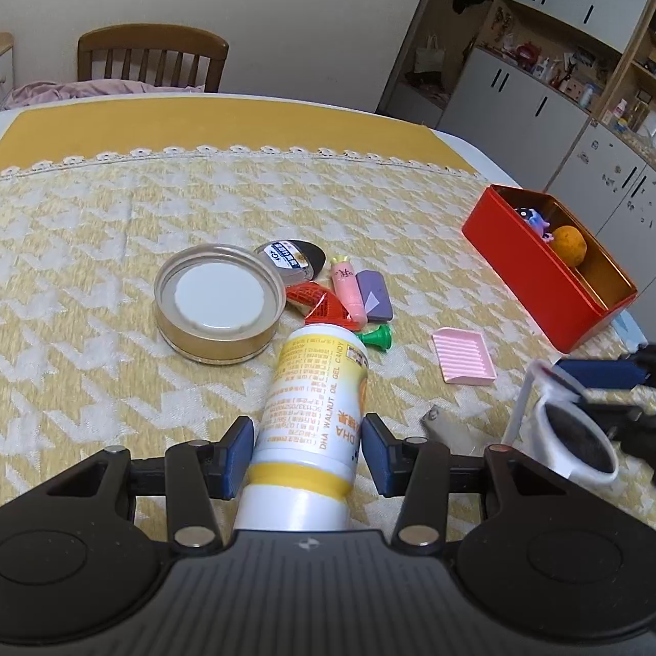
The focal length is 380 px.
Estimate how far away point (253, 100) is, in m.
0.47
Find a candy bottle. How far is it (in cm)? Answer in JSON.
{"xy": [311, 401], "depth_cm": 14.9}
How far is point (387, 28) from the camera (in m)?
1.01
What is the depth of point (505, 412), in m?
0.24
